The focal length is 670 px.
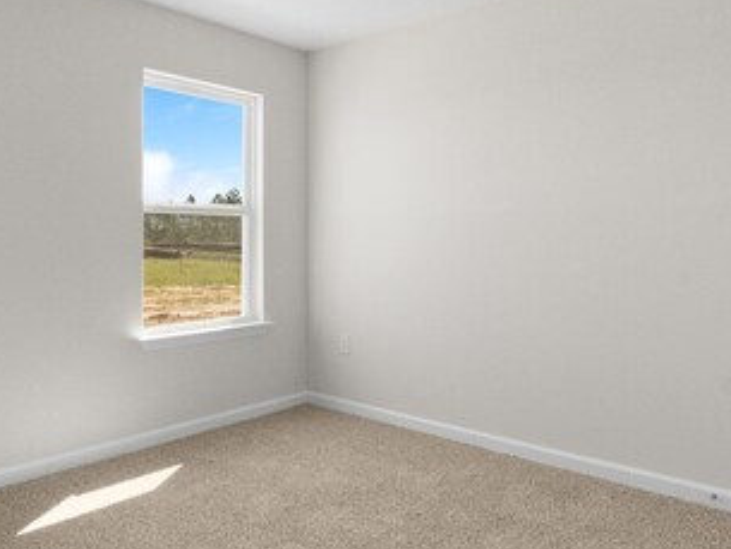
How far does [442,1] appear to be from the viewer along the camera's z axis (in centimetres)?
349

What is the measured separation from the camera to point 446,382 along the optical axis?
381 centimetres

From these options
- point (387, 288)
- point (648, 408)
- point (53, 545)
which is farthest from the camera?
point (387, 288)

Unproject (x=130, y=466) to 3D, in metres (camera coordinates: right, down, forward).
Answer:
(-1.15, 0.92, 3.21)

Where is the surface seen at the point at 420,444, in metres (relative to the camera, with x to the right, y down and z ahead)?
(0.28, 0.91, 3.69)

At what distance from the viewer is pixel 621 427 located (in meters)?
3.22

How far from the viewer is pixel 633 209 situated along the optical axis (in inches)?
124

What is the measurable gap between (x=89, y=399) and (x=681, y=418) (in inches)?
107

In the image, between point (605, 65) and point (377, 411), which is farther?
point (377, 411)

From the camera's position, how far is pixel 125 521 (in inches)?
102

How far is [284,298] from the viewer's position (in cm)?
431

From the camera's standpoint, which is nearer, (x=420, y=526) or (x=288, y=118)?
(x=420, y=526)

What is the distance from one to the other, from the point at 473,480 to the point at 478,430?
0.55 meters

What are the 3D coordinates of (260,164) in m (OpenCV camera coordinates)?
(-0.67, -0.69, 4.15)

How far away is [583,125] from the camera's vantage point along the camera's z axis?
10.7 ft

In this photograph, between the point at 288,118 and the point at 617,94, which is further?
the point at 288,118

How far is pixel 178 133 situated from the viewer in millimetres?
3742

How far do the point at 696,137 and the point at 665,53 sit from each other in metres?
0.40

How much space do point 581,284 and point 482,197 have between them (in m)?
0.68

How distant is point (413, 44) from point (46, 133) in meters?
2.06

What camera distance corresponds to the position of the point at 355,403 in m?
4.23

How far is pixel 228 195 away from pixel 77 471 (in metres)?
1.79

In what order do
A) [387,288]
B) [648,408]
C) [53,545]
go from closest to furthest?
1. [53,545]
2. [648,408]
3. [387,288]
